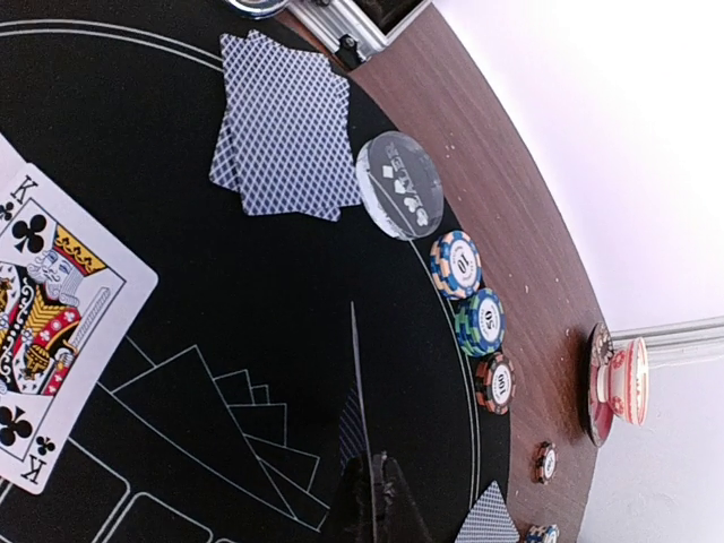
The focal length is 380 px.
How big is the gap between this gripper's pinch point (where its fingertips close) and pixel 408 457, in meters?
0.099

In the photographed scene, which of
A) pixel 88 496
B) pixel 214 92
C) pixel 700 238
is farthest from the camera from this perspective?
pixel 700 238

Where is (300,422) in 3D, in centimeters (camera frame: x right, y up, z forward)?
(-2.7, -6.1, 14.3)

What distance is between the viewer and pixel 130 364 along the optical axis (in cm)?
10.4

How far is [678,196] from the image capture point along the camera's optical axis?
0.347 meters

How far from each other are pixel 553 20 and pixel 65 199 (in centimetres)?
40.2

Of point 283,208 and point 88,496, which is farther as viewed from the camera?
point 283,208

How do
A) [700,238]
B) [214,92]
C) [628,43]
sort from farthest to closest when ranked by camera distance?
1. [700,238]
2. [628,43]
3. [214,92]

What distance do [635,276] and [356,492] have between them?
0.549 metres

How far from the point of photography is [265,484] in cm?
12.6

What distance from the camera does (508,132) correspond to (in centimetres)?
35.1

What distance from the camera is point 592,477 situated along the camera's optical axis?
406mm

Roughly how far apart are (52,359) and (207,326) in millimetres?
55

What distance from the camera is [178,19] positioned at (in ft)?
0.424

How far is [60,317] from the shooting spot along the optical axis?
0.090 metres

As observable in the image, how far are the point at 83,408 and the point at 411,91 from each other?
252mm

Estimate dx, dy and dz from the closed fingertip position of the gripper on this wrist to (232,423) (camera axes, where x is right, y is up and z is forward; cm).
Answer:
(-5.0, -0.1, 3.2)

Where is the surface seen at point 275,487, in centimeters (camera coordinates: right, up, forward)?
(-3.6, -8.4, 12.9)

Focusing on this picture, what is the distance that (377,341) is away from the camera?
17.8 centimetres

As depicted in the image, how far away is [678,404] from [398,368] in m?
0.545

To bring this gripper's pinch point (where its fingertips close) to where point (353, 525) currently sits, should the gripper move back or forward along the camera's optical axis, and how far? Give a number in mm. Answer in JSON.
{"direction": "back", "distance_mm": 30}

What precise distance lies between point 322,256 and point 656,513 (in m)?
0.561

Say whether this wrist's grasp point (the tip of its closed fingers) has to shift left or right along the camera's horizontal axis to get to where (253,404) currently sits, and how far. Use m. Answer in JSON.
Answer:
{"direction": "left", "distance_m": 0.043}

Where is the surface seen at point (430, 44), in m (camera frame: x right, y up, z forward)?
(0.052, 0.185, 0.278)

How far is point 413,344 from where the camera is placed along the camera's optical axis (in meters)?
0.195

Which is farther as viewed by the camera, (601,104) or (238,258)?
(601,104)

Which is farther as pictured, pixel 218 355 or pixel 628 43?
pixel 628 43
